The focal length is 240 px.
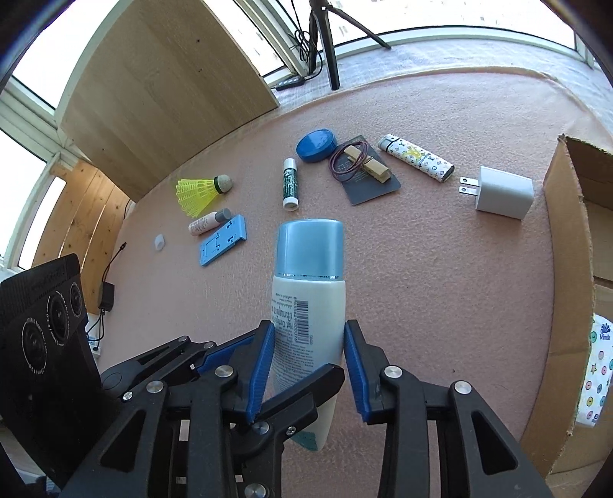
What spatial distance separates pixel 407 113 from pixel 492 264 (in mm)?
203

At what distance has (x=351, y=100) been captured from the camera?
0.903ft

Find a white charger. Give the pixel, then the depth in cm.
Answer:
(502, 192), 12.2 cm

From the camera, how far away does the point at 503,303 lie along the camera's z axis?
12.7cm

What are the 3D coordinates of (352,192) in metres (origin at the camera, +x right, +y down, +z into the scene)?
(0.043, -0.072, 0.219)

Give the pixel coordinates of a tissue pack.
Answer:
(596, 375)

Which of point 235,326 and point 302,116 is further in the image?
point 302,116

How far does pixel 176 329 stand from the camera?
277mm

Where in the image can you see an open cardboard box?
(567, 268)

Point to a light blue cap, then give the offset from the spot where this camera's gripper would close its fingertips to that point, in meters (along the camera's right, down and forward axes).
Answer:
[310,250], offset (0.000, -0.044, -0.019)

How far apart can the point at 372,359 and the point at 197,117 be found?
51.2cm

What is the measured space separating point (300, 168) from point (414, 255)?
17.2 centimetres

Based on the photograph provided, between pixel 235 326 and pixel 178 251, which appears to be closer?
pixel 235 326

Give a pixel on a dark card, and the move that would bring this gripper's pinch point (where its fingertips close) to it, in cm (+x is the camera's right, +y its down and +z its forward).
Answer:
[368,189], offset (5.7, -10.9, 8.1)

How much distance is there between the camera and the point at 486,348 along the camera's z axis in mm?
123

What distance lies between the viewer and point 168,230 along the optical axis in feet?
1.249

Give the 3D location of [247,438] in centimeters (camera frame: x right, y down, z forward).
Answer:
(-2.1, 5.9, 6.4)

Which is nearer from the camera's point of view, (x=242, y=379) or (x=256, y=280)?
(x=242, y=379)

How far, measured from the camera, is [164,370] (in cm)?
10.7

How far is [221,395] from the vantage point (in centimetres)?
6.7

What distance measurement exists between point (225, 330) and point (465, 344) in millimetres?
224

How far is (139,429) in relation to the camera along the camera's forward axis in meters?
0.048
